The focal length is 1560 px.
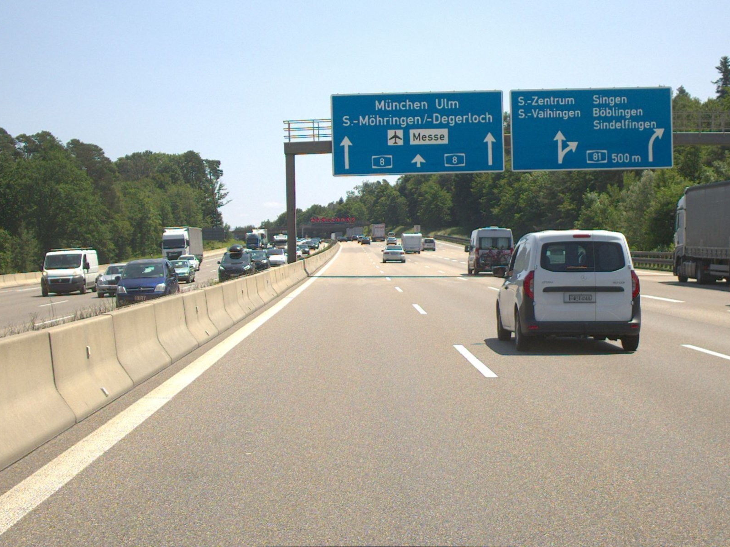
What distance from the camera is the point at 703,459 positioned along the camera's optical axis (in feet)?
36.9

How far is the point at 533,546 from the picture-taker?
7899mm

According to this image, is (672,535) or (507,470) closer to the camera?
(672,535)

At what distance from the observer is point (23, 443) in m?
11.0

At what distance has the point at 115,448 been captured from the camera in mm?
11764

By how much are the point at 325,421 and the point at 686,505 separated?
5.07 m

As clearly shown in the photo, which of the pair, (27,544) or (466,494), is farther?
(466,494)

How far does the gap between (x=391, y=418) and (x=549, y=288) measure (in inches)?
316

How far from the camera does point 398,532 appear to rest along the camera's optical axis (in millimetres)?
8307

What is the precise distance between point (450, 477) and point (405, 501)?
0.93m

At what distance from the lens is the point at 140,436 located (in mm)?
12550

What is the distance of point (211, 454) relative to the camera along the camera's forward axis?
11.5m

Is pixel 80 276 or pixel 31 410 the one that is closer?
pixel 31 410

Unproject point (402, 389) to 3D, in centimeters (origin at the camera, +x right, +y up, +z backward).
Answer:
(40, -124, -1671)

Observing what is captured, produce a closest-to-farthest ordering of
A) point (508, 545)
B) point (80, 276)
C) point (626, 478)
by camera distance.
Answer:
point (508, 545)
point (626, 478)
point (80, 276)

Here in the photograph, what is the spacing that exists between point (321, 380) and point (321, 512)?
8.62 meters

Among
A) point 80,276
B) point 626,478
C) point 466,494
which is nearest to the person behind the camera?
point 466,494

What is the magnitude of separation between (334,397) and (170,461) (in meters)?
4.82

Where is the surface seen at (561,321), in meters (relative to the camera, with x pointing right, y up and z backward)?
(2.69, -0.64, -21.31)

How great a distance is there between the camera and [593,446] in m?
12.0

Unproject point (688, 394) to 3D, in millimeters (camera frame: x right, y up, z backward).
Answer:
(3363, -1245, -16235)

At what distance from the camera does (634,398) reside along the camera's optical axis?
15719 mm

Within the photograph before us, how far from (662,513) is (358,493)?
1.89m
